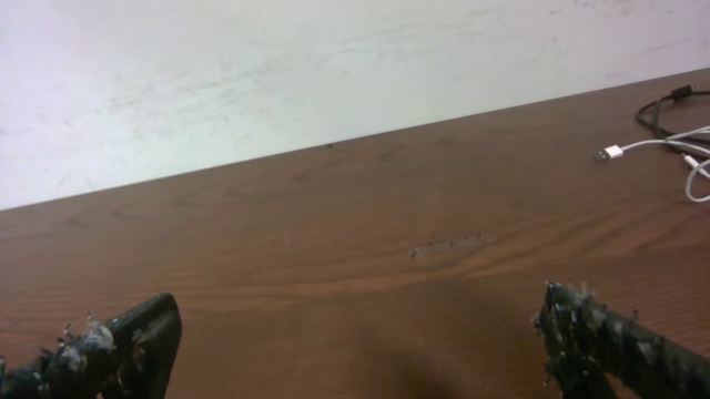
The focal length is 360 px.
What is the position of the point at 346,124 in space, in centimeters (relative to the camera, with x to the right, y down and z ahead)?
(-0.8, -12.3, 60.8)

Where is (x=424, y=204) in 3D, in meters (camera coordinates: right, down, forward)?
(0.084, 0.008, 0.416)

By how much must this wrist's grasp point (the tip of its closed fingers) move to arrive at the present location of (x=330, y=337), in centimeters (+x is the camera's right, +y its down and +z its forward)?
(-1.7, 7.9, 19.8)

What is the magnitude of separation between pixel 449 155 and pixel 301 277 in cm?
27.0

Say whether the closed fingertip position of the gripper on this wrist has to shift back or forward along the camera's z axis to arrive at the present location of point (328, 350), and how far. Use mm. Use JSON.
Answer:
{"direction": "forward", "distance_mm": 187}

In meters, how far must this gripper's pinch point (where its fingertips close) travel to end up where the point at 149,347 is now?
0.048

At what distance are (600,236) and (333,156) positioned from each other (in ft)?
1.230

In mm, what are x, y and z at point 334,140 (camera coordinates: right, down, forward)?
(-30, -99, 622)

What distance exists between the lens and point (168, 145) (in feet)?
2.070

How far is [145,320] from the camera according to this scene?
0.081 meters

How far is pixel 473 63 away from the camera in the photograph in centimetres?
55.4

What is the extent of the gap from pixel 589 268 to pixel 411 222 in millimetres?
169

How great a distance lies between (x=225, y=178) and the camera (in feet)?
1.959

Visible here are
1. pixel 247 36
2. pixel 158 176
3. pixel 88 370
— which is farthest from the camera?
pixel 158 176

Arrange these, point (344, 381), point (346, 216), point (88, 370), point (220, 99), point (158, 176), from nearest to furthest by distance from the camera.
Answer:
point (88, 370)
point (344, 381)
point (346, 216)
point (220, 99)
point (158, 176)

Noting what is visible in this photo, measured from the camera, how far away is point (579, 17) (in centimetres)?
51.8

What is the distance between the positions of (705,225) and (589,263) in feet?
0.352

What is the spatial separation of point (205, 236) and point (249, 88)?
0.835ft

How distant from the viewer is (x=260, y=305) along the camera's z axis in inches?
13.39

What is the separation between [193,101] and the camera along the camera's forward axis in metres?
0.589

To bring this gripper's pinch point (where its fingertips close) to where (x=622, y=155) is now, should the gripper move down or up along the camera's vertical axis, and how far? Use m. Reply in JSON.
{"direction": "up", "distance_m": 0.083}

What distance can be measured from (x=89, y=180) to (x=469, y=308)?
2.333 feet

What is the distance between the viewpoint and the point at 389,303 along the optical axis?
1.013ft

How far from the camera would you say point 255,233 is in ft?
1.457

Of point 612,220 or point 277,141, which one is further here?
point 277,141

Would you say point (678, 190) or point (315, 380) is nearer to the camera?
point (315, 380)

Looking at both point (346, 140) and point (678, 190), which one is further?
point (346, 140)
